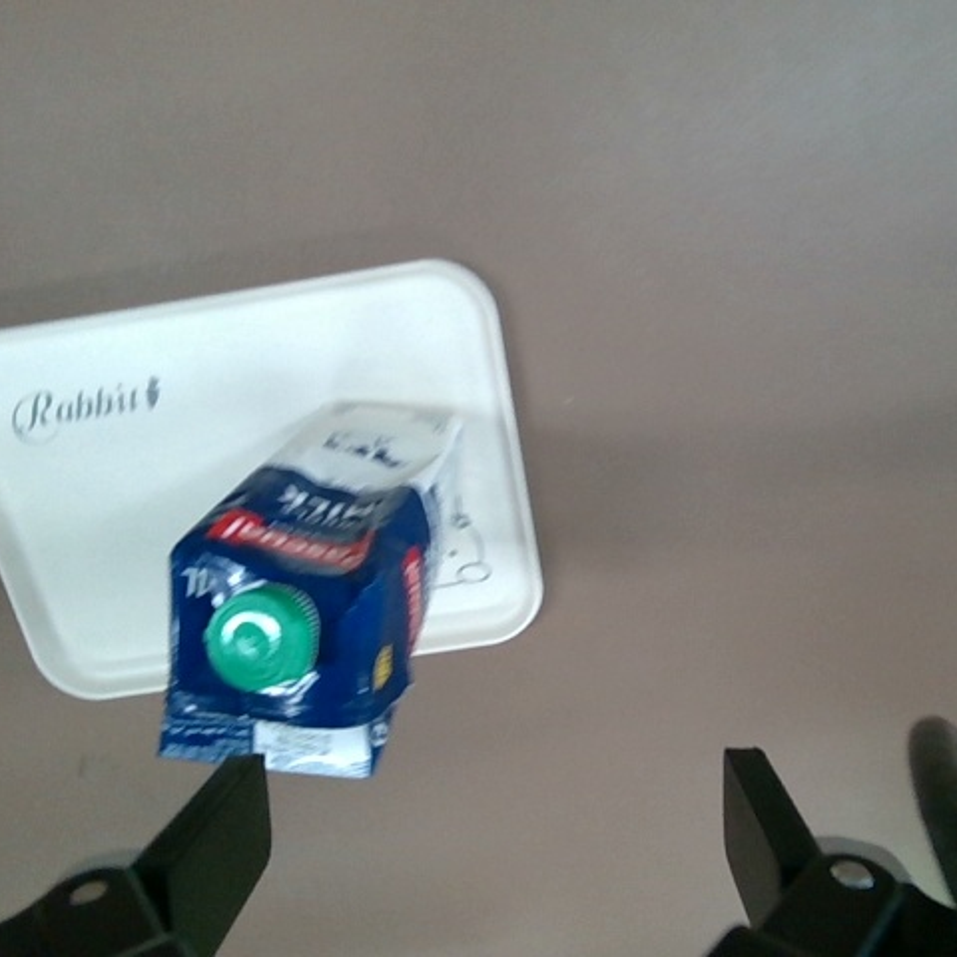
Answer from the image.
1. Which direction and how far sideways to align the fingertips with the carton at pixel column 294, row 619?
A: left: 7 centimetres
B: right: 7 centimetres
A
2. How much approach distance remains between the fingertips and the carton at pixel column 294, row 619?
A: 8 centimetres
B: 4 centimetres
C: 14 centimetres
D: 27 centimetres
A
